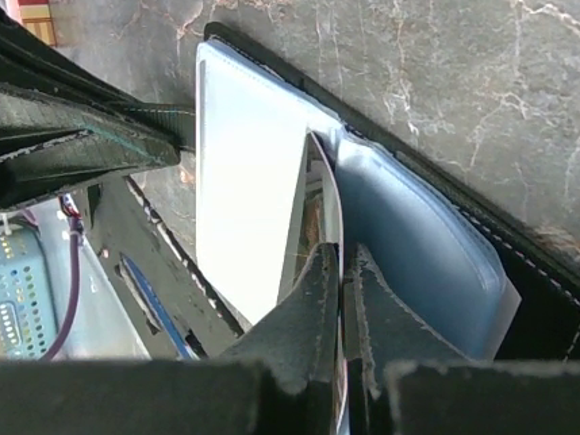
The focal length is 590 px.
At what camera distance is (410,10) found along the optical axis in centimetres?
12.1

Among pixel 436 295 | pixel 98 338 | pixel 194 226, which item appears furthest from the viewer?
pixel 98 338

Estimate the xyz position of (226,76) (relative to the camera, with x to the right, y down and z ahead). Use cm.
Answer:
(-2.0, -4.6, 19.0)

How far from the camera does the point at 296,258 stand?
0.179 metres

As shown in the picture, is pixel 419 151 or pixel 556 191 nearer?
pixel 556 191

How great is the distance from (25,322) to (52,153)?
68.5 centimetres

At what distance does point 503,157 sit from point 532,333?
1.35 inches

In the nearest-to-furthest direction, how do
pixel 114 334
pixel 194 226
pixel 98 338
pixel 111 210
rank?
pixel 194 226 < pixel 111 210 < pixel 114 334 < pixel 98 338

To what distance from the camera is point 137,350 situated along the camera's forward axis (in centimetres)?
43.9

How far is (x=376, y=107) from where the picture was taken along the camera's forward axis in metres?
0.140

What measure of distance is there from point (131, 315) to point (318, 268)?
1.054ft

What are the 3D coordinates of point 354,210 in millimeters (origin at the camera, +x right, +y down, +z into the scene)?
(17, -2, 146)

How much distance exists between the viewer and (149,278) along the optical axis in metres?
0.372

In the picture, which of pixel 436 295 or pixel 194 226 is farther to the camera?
pixel 194 226

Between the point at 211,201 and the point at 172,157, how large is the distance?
0.035m

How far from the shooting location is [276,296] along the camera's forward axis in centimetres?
20.0

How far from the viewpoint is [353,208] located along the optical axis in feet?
0.482

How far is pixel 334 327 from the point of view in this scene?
0.093 meters

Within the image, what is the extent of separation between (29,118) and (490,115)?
0.599 feet

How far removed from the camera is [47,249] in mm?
778

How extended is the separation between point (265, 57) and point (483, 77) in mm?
88

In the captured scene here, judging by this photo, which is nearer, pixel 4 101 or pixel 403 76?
pixel 403 76

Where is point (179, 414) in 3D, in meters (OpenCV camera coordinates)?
(-0.006, 0.011, 0.034)
